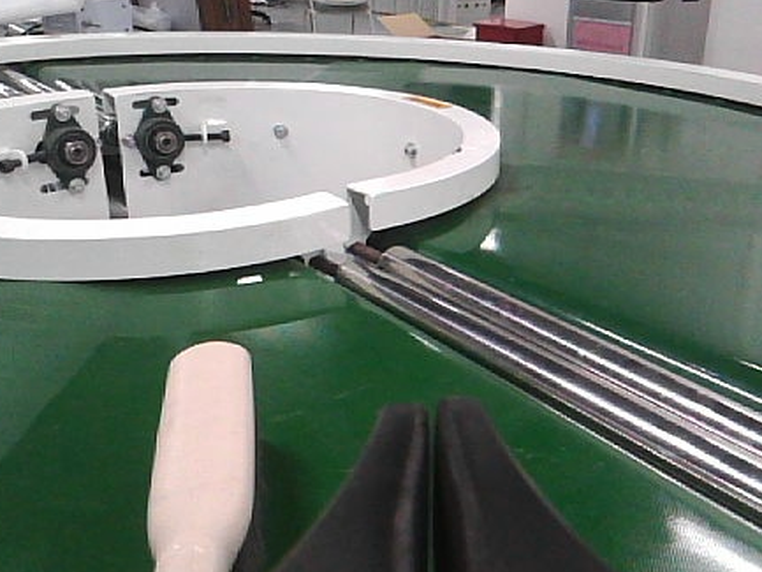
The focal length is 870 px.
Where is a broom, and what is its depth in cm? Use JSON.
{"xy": [199, 460], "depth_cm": 32.6}
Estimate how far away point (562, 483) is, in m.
0.414
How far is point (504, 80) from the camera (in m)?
1.479
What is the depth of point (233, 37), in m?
1.715
